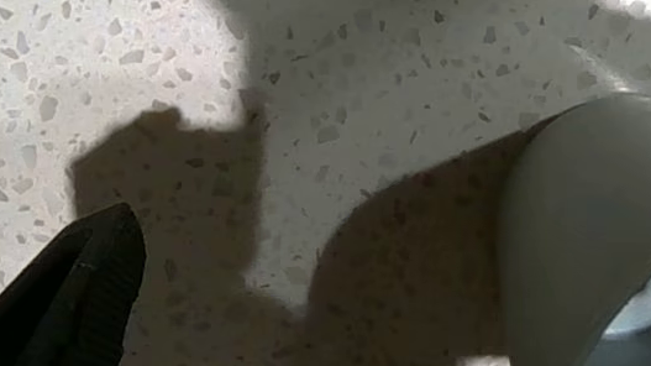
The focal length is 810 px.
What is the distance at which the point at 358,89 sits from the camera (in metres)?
0.187

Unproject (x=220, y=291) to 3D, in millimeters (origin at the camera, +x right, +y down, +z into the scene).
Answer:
(-26, 27, 200)

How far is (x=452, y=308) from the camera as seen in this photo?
196 mm

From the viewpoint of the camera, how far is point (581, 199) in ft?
0.367

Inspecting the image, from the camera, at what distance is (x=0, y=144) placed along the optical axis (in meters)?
0.196

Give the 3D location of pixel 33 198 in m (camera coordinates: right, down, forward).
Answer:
(-0.070, 0.004, 0.198)

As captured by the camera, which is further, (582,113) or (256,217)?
(256,217)

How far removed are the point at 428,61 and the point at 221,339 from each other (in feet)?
0.279

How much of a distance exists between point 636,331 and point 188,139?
117 mm

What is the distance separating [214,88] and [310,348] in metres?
0.067

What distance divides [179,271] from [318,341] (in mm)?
38

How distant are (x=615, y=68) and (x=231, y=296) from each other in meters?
0.105

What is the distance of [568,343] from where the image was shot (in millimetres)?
73

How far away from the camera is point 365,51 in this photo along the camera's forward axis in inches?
7.31

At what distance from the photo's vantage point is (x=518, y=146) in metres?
0.186

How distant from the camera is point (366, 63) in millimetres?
186

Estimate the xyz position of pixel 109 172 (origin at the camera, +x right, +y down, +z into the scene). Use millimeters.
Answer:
(-51, -2, 196)

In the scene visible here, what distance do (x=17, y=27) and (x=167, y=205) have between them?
0.051 metres

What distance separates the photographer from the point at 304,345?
0.658 feet
